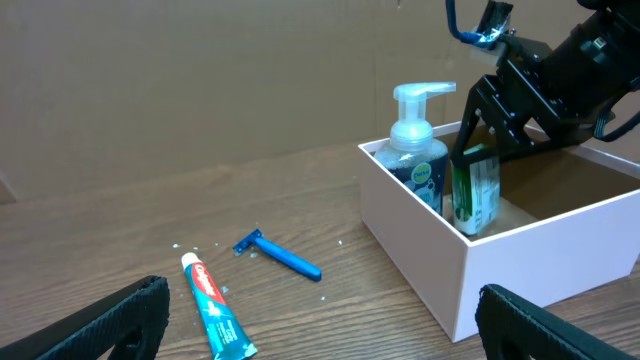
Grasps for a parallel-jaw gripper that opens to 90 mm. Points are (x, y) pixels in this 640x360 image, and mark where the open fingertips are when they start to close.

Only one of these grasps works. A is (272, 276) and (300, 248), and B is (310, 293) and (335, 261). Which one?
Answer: A

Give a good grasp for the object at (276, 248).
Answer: [[270, 274], [301, 250]]

